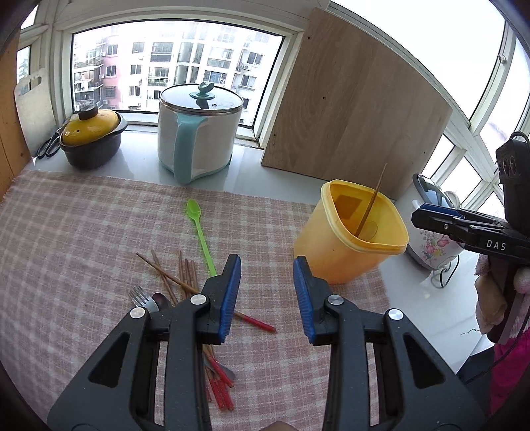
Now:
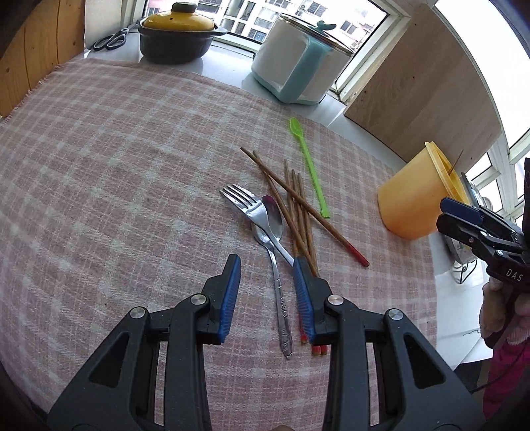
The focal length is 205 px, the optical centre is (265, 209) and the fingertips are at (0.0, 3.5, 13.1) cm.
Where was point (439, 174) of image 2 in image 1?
[331, 225]
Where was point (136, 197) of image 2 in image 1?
[79, 304]
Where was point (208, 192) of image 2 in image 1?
[120, 295]
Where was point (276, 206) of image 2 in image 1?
[168, 300]
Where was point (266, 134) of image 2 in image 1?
[164, 227]
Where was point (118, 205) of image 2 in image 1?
[70, 310]
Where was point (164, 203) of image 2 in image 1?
[95, 306]
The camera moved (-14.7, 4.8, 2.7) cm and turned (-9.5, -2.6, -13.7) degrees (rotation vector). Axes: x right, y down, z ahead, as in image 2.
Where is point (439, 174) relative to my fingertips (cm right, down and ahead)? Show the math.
Match in image 1: (331, 225)
Lens distortion: too large to triangulate
Depth by eye ≈ 19.4 cm
Right of the camera ≈ 22.8 cm
Down from the camera ≈ -4.6 cm
Offset = (right, down, depth) − fingertips = (22.8, -4.6, 19.4) − (0.0, 3.5, 13.1) = (22.8, -8.1, 6.3) cm
Between the fingers? no
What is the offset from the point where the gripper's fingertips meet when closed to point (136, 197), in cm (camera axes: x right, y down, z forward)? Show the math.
Match in image 1: (79, 304)
Lens distortion: too large to triangulate
Depth by eye ≈ 16.7 cm
Right of the camera ≈ -12.4 cm
Down from the camera ≈ -1.1 cm
Offset = (right, down, depth) − fingertips = (-12.4, -1.1, 16.7) − (0.0, 3.5, 13.1) = (-12.4, -4.6, 3.6) cm
Between the fingers? no
